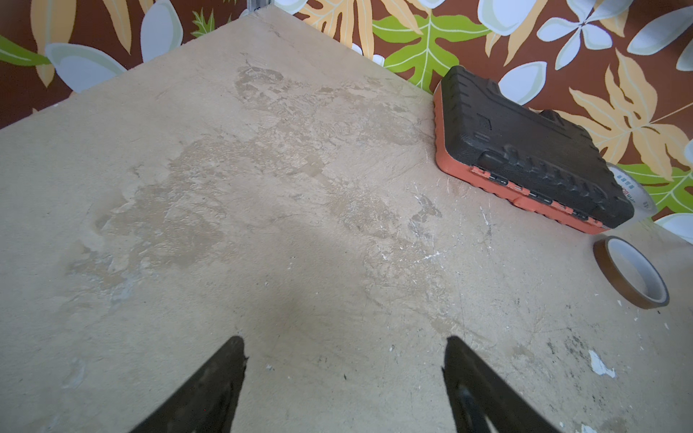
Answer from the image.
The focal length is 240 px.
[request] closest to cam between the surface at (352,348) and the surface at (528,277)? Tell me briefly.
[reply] The surface at (352,348), I think.
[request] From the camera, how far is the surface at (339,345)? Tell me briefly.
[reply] Maybe 18.3cm.
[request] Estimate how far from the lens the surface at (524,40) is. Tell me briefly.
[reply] Estimated at 37.6cm.
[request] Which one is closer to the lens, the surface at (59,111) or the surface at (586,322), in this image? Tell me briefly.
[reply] The surface at (59,111).
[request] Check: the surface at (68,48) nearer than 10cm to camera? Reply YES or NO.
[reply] NO.
